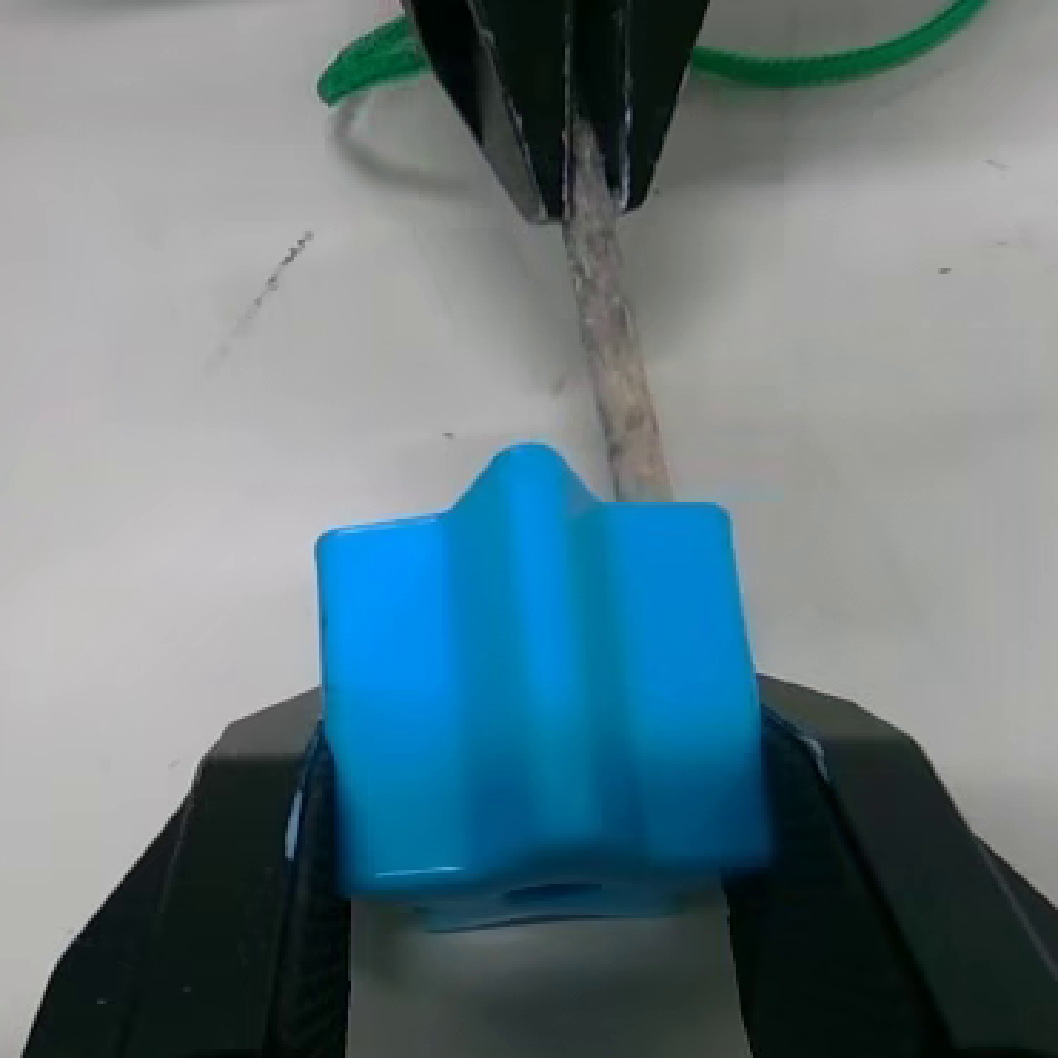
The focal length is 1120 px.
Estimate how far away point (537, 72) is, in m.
0.091
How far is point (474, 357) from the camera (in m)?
0.117
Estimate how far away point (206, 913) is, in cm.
6.4
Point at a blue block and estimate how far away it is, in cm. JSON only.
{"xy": [543, 711], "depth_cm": 7.1}
